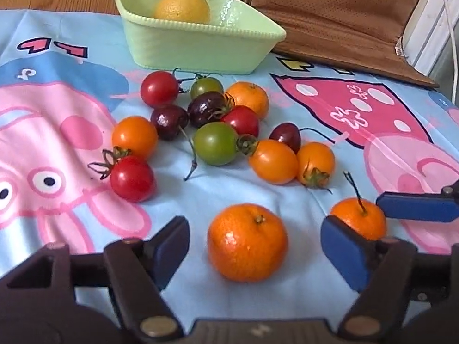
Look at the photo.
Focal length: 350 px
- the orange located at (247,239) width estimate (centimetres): 3.9
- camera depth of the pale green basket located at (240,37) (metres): 0.310
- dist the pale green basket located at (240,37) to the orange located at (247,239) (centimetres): 21.2
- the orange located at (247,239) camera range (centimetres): 15.4
